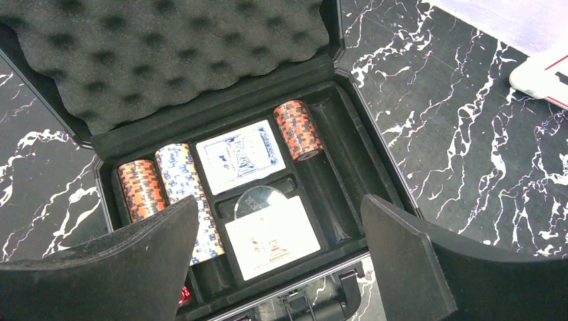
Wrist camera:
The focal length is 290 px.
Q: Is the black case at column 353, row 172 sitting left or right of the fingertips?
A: Right!
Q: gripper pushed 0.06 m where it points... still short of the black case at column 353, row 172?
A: Yes.
